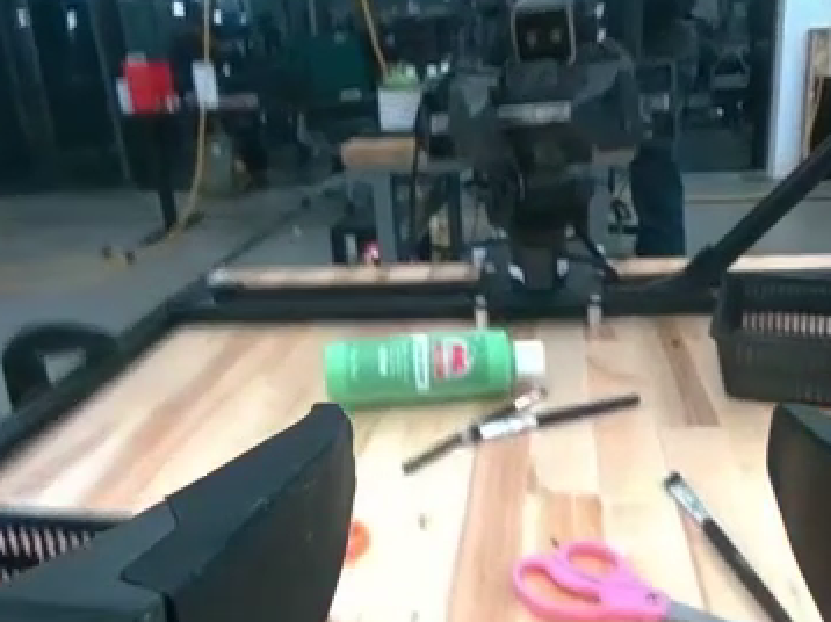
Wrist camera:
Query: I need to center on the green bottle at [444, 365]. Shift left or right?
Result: left
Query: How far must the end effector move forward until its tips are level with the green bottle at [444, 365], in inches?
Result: 15.9
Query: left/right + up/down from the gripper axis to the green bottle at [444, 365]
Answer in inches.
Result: left 2.3 and down 6.8
